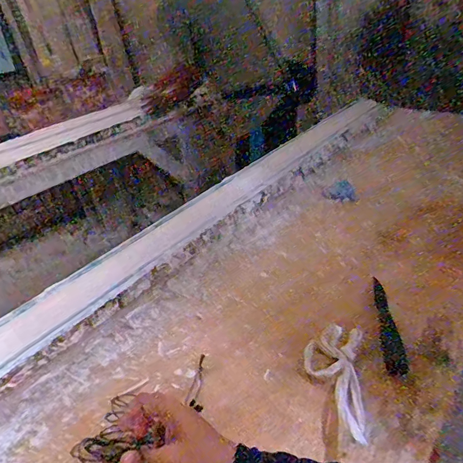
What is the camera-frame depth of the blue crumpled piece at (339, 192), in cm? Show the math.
Edge pixels: (322, 191), (355, 191)
Actual size across the view ≈ 7.5 cm
Apparent size = 355 - 322 = 33 px
Focal length ≈ 400 px
Distance from the camera = focal length * actual size / apparent size = 400 * 7.5 / 33 = 90.9 cm
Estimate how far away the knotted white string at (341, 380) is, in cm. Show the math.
Edge pixels: (333, 323), (339, 453)
Actual size across the view ≈ 16.4 cm
Apparent size = sqrt((339 - 333)^2 + (453 - 323)^2) = 130 px
Distance from the camera = focal length * actual size / apparent size = 400 * 16.4 / 130 = 50.5 cm
